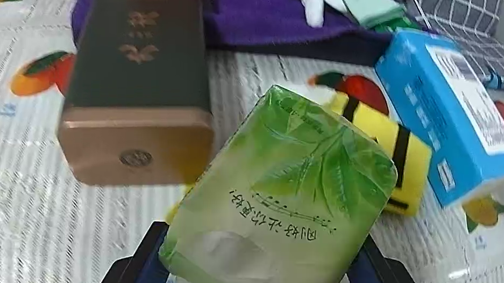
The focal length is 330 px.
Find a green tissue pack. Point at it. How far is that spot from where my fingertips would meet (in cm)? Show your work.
Where the fingertips would meet: pixel (257, 230), depth ≈ 13.1 cm
Green tissue pack: pixel (281, 227), depth ≈ 9.8 cm
Ahead = object depth − fingertip depth = 9.8 − 13.1 = -3.3 cm
Right of the fingertips ≈ 0.7 cm
Down from the fingertips ≈ -1.0 cm
Total distance = √(ahead² + right² + down²) = √((-3.3)² + 0.7² + (-1.0)²) = 3.5 cm
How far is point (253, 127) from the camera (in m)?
0.111
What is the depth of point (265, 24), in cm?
25.6
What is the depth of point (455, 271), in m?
0.210
